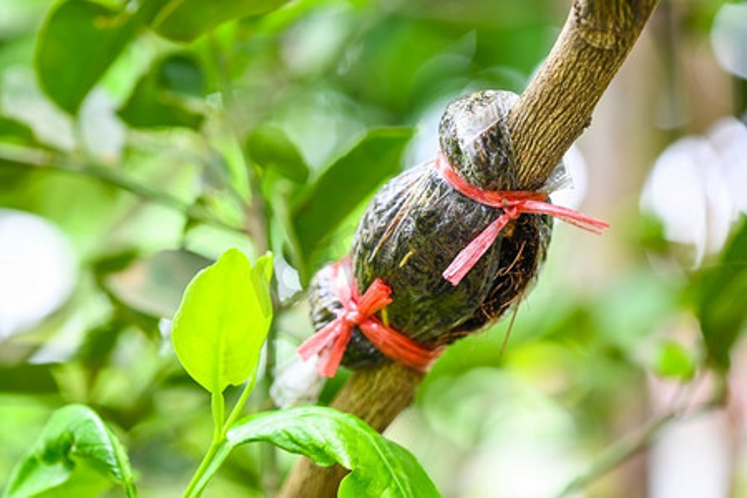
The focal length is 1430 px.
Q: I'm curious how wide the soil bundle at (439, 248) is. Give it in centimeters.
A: roughly 6.3cm
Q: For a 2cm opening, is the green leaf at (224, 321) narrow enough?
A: no
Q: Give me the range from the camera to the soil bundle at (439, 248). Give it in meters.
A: roughly 0.512m
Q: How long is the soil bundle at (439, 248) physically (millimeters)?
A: roughly 122mm
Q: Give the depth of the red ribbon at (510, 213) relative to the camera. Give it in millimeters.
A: roughly 497mm
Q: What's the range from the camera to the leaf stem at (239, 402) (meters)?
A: roughly 0.497m
